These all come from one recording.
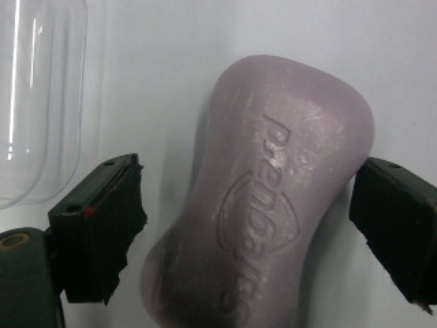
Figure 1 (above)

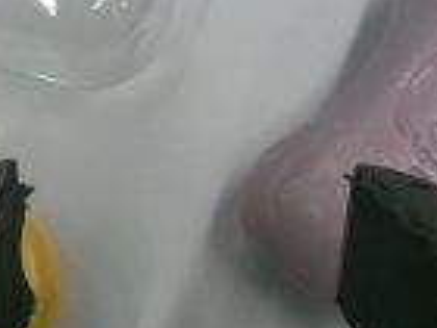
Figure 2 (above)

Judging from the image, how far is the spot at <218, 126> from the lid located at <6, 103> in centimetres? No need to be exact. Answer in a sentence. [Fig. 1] I get 9 cm.
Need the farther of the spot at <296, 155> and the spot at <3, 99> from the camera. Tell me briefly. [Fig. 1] the spot at <3, 99>
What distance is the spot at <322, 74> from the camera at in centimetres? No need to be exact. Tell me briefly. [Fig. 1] 8 cm.
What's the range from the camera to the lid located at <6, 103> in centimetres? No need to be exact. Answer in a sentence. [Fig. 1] I'd estimate 12 cm.
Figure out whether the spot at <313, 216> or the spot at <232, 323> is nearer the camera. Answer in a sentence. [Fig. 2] The spot at <313, 216> is nearer the lens.
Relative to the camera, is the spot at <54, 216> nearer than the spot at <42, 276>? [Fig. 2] nope
